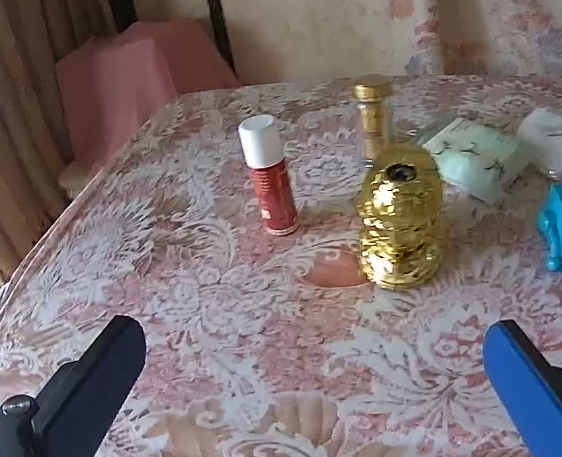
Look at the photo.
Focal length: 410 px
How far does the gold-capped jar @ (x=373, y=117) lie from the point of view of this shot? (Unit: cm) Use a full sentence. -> From where the picture was taken, the gold-capped jar @ (x=373, y=117) is about 41.8 centimetres away.
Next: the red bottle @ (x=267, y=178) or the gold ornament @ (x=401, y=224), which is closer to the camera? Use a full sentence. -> From the camera's viewpoint, the closer of the red bottle @ (x=267, y=178) and the gold ornament @ (x=401, y=224) is the gold ornament.
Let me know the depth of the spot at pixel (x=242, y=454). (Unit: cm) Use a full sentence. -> From the viewpoint of this photo, the spot at pixel (x=242, y=454) is 23.4 centimetres away.
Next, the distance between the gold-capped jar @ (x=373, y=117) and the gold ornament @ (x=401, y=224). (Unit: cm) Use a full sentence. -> The straight-line distance between the gold-capped jar @ (x=373, y=117) and the gold ornament @ (x=401, y=224) is 17.4 centimetres.
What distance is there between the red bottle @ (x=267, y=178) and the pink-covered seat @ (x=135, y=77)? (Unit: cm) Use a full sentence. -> The direct distance between the red bottle @ (x=267, y=178) and the pink-covered seat @ (x=135, y=77) works out to 69.5 centimetres.
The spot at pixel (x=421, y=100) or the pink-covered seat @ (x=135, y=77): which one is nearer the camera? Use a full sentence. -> Depth-wise, of the spot at pixel (x=421, y=100) and the pink-covered seat @ (x=135, y=77), the nearer is the spot at pixel (x=421, y=100).
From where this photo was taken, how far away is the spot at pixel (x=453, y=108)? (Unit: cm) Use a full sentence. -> Looking through the camera, the spot at pixel (x=453, y=108) is about 52.9 centimetres away.
